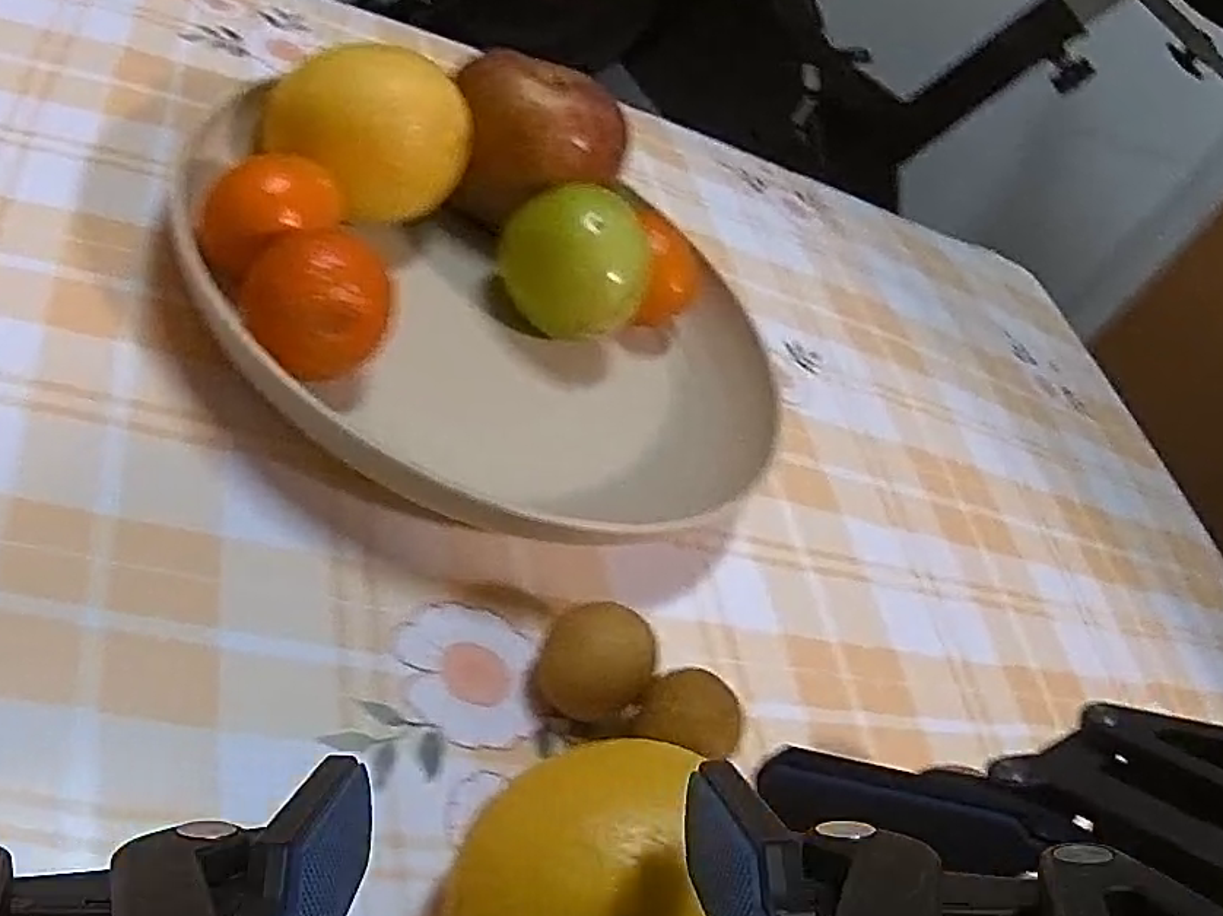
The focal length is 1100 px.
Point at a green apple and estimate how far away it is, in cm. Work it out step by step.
Location: (575, 258)
Edge pixels: (574, 183), (574, 337)
Apparent span = 337 − 183 = 154 px
True span ≈ 4.7 cm
Depth = focal length × true span ÷ apparent span = 1100 × 4.7 ÷ 154 = 33.6 cm
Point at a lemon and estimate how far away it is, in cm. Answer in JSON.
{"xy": [566, 877], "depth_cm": 17.1}
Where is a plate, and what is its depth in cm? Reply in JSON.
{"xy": [494, 423], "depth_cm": 30.4}
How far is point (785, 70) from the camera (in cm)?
117.1
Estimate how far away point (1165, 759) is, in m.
0.180
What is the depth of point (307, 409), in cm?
24.3
